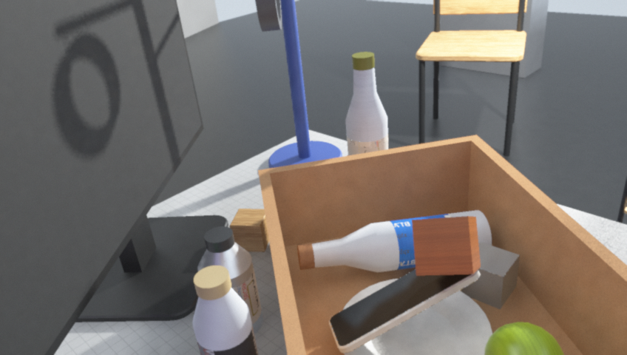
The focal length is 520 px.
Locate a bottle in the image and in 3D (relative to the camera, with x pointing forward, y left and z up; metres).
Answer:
(221,316), at (0.437, 0.078, -0.117)

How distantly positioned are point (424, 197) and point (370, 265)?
15.6 centimetres

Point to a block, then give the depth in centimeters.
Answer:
(251, 229), 70.1 centimeters

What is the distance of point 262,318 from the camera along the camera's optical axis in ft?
1.951

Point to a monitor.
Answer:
(93, 168)

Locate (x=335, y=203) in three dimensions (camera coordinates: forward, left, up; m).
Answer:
(0.699, -0.030, -0.035)

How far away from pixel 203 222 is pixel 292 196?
175 mm

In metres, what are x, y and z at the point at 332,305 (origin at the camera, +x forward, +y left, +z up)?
(0.606, -0.022, -0.150)

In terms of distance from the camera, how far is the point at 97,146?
0.572 meters

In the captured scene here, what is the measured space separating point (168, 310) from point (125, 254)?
0.360 ft

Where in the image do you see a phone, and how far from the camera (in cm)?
[392,307], 51.4 cm

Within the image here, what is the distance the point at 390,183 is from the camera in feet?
2.295

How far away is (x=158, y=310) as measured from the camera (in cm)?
61.8

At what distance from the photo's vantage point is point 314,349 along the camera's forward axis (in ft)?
1.804

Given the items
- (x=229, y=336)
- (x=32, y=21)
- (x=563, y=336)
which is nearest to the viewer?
(x=229, y=336)

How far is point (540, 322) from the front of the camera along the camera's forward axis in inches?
21.73

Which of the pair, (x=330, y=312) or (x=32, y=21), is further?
(x=330, y=312)

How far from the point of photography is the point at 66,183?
50.9 cm

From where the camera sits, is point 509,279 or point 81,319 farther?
point 81,319

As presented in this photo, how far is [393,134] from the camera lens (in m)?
2.641

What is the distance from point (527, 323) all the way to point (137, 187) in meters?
0.478
